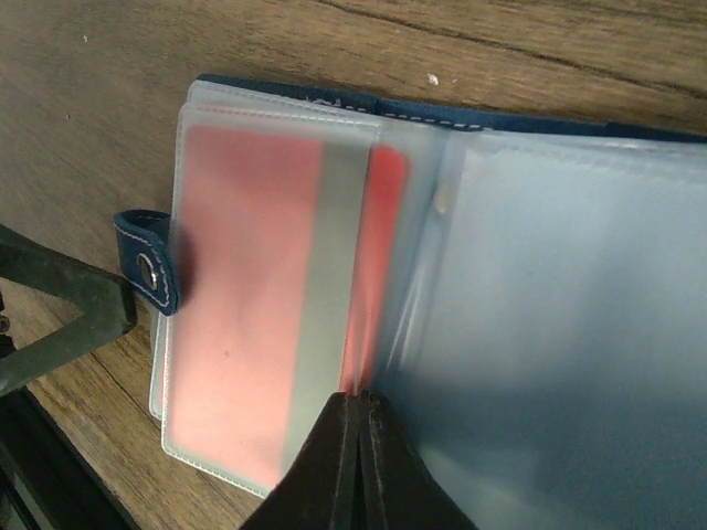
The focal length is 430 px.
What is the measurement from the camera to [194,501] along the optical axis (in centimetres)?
13.8

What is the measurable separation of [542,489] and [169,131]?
0.443 feet

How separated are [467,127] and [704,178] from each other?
0.124 feet

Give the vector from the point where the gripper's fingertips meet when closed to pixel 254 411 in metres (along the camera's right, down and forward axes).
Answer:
(-0.025, 0.001, 0.009)

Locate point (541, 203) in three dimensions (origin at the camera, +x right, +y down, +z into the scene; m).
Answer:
(0.033, -0.011, 0.074)

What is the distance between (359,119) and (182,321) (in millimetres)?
66

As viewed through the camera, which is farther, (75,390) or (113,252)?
(75,390)

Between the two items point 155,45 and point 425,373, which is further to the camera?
point 155,45

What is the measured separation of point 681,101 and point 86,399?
20.3cm

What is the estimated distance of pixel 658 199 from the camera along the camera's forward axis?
6.7cm

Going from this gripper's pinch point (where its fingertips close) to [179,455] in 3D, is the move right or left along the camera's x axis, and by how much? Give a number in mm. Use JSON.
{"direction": "left", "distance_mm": 49}

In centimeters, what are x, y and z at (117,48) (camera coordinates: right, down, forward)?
(-7.9, -7.3, 14.4)

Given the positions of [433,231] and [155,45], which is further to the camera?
[155,45]

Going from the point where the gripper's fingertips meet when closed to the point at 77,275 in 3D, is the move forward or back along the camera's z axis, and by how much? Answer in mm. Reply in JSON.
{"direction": "forward", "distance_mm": 23}

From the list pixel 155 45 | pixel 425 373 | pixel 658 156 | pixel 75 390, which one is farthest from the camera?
pixel 75 390

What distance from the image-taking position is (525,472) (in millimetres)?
80

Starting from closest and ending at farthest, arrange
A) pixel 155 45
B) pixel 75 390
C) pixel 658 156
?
pixel 658 156 < pixel 155 45 < pixel 75 390

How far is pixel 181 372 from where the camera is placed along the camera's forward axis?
0.364 ft

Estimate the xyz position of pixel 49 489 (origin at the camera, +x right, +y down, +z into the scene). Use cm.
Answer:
(-13.8, 10.3, 19.5)

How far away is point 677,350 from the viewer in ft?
0.221

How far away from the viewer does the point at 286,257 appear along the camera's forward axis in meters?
0.095

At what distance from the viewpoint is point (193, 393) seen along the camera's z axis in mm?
111

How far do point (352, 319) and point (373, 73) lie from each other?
5.5 cm

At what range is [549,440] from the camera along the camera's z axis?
0.255 feet

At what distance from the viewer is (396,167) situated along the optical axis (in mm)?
82

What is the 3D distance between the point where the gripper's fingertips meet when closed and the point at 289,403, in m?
0.017

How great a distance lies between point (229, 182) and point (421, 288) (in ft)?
0.160
